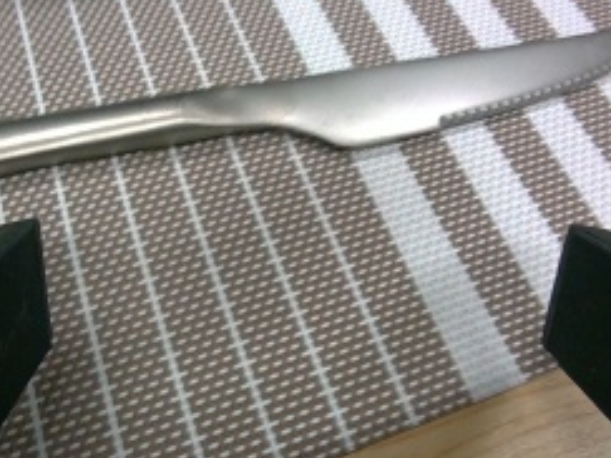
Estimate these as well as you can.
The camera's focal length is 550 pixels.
Is the gap between the camera and point (257, 49) smaller than 8 centimetres?
No.
Give the depth of the knife at pixel (217, 124) relative to the camera. Reply in plain English.
I'd estimate 11.8 centimetres.
Depth to point (262, 84), please. Reply in plain English.
12.4 centimetres or so.
How much greater is the camera distance to point (335, 61) than to point (23, 184)? Reply in plain English.
Close to 2.6 centimetres.
What's the depth of point (370, 159) in this frame? Reply in plain English.
About 12.5 centimetres from the camera.
point (51, 59) further than 9 centimetres from cam
Yes.
Is point (23, 129) at less than 6 centimetres from the camera?
No.
